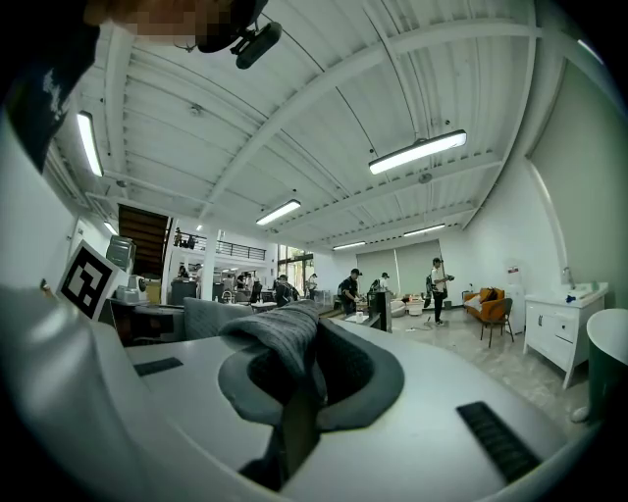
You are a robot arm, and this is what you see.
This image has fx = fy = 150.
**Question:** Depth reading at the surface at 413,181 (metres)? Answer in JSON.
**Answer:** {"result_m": 2.05}

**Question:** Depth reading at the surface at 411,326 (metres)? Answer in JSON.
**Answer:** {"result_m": 3.11}

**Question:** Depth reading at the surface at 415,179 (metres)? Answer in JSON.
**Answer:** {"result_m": 2.03}

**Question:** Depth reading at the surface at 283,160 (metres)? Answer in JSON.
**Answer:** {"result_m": 1.88}

